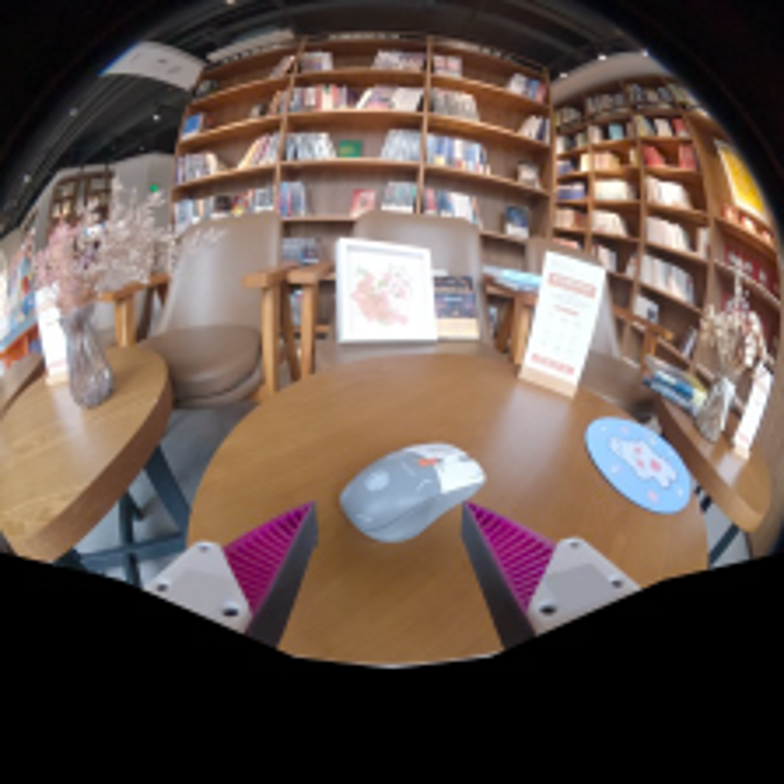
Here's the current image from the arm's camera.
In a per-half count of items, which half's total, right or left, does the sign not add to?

left

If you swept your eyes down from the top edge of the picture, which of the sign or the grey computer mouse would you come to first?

the sign

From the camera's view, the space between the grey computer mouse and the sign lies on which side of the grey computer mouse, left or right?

right

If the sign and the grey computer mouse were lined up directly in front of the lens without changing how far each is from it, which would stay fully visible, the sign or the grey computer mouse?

the grey computer mouse

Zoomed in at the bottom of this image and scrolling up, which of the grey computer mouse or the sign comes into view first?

the grey computer mouse

